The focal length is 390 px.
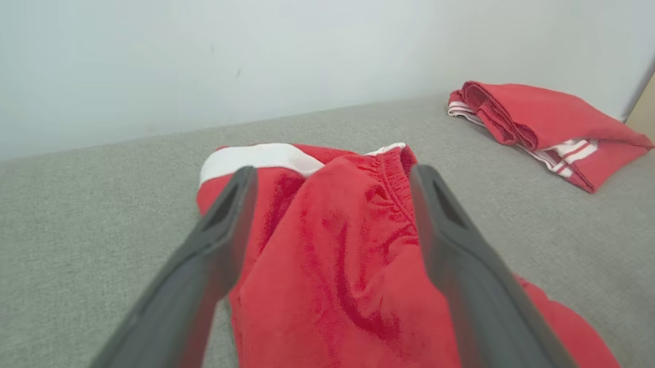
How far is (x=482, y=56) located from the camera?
71.4cm

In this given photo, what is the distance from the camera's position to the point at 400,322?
0.579 feet

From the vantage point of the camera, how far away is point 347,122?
44.2 centimetres

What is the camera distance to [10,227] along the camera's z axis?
0.811 ft

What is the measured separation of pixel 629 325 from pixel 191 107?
1.668 ft

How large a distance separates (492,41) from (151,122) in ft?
2.011

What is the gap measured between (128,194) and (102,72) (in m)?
0.234

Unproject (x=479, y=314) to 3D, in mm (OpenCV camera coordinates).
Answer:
(27, 23, 69)

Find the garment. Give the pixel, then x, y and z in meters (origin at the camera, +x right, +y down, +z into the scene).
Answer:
(330, 276), at (0.002, 0.048, 0.200)

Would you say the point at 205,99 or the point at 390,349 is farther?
the point at 205,99

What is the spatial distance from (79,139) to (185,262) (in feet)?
1.581

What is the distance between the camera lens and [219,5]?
454mm

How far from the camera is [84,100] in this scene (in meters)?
0.444

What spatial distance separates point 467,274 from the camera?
2.95 inches

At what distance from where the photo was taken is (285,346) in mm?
169

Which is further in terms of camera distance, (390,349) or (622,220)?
(622,220)

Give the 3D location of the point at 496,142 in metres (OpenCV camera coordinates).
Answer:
(0.197, -0.049, 0.437)

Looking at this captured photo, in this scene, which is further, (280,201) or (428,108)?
(428,108)
